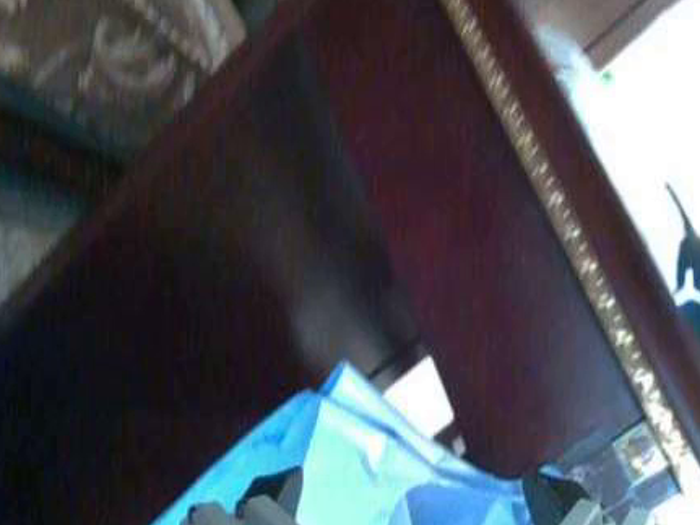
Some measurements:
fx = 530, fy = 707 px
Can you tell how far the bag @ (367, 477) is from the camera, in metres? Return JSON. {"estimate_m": 0.341}
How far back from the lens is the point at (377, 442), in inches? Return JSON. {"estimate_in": 13.5}
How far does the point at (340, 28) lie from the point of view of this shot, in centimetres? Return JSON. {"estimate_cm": 49.4}
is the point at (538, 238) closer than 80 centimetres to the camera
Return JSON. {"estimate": true}
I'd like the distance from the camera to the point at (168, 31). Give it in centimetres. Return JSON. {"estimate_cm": 85.8}
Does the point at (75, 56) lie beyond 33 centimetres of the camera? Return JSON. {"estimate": true}
